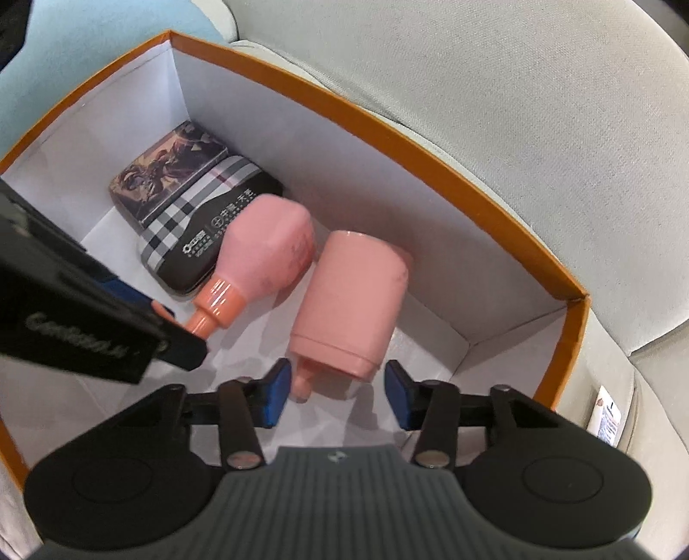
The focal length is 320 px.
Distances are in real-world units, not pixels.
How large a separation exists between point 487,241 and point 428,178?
4.0 cm

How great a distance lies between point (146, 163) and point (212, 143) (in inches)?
2.31

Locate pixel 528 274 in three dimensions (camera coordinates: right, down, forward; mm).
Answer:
(94, -8, 126)

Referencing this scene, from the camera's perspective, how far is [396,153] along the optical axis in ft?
0.432

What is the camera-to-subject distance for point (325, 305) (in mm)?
157

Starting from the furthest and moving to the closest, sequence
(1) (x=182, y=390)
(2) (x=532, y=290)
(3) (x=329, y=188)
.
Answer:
(3) (x=329, y=188) → (2) (x=532, y=290) → (1) (x=182, y=390)

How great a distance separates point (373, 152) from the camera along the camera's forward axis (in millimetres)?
140

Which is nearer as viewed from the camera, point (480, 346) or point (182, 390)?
point (182, 390)

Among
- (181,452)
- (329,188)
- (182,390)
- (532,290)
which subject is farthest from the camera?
(329,188)

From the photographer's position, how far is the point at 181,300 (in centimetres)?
20.4

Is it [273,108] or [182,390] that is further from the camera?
[273,108]

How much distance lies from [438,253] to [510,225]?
5.2cm

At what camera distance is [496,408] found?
72 mm

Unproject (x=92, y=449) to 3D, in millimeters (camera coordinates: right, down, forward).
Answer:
(-52, 35, 48)

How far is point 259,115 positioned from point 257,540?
0.670ft

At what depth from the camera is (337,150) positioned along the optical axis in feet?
0.510

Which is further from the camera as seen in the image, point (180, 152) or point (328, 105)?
point (180, 152)

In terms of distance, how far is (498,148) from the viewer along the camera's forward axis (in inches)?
10.03

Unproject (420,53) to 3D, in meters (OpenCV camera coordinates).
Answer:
(0.095, -0.243, 0.242)

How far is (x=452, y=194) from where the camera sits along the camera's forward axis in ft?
0.419

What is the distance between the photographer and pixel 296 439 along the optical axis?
0.599 feet

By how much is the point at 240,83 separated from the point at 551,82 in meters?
0.259

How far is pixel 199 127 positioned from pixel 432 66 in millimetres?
233
